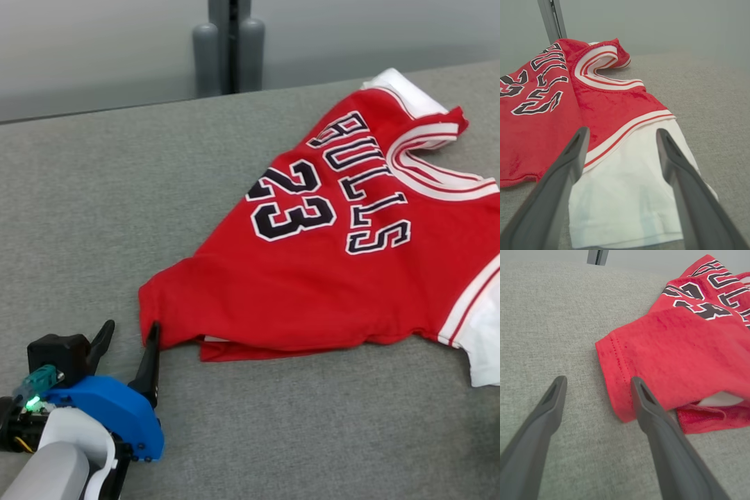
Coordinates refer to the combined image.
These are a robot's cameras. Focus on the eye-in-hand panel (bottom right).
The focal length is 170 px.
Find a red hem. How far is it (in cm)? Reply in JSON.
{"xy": [619, 389], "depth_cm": 11.4}
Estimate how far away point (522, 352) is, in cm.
12.5
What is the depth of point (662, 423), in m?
0.072
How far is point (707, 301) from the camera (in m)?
0.230
